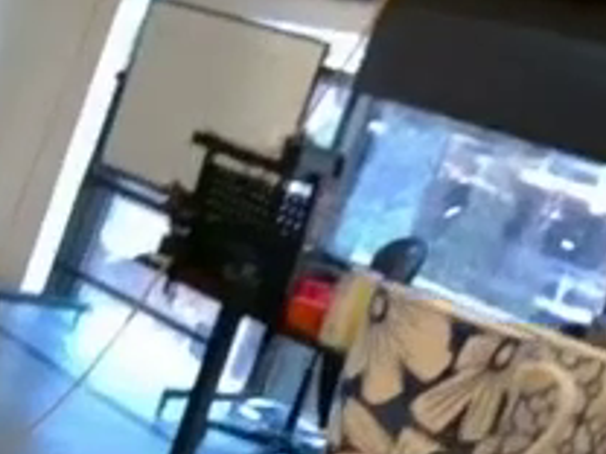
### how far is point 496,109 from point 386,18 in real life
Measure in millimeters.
734

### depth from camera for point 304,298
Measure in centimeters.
268.3

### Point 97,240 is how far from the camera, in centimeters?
507.1

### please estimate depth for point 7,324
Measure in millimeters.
4684

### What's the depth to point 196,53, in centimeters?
488.0

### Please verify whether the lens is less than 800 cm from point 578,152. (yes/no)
Yes

